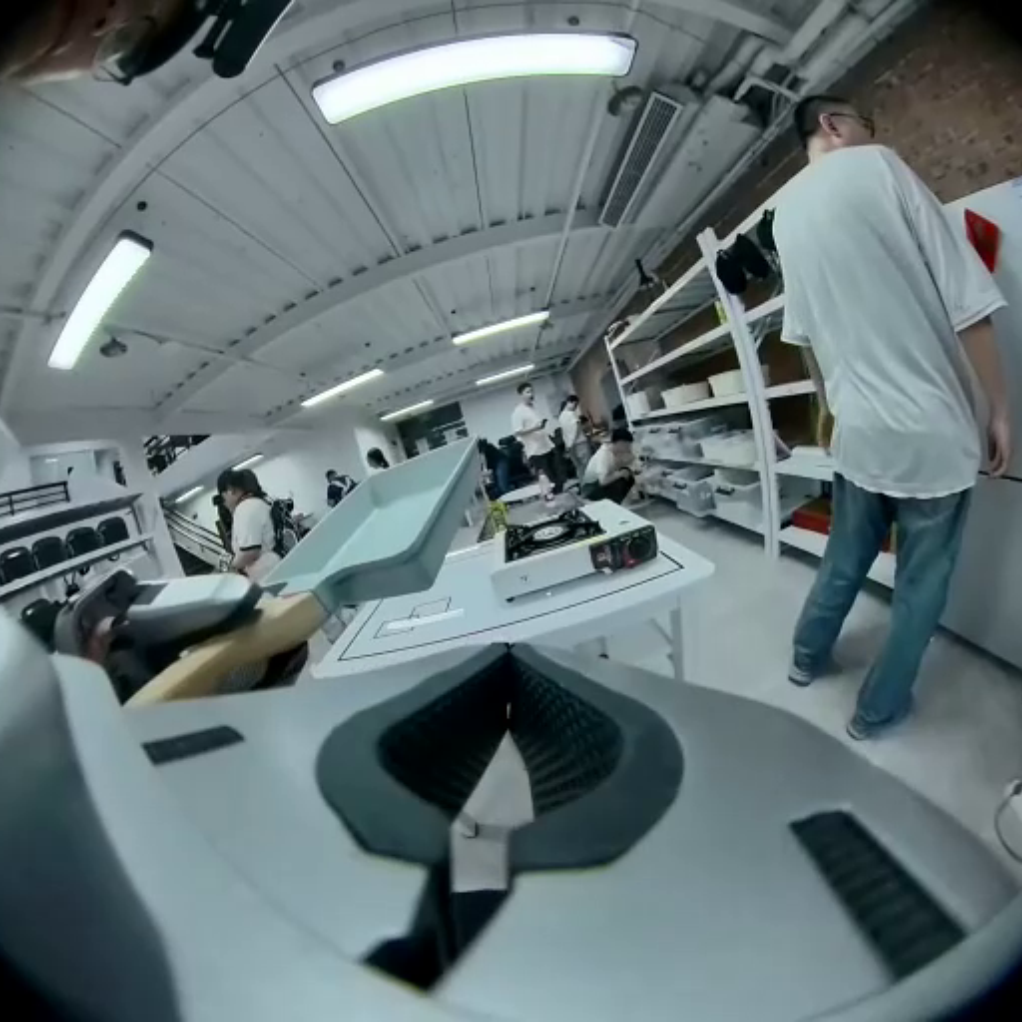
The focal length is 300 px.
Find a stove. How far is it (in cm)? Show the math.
Pixel: (601, 537)
Edges: (495, 567), (647, 525)
Size in pixels = √((647 − 495)² + (567 − 525)²) = 158 px
True size ≈ 31.1 cm
Depth = focal length × true size ÷ size in pixels = 300 × 31.1 ÷ 158 = 59.1 cm
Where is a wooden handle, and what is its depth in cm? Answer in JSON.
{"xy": [286, 623], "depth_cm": 13.0}
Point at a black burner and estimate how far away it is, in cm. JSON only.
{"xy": [525, 541], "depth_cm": 63.9}
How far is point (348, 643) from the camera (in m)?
0.59
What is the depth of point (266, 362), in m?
2.70
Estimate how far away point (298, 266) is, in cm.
165.2
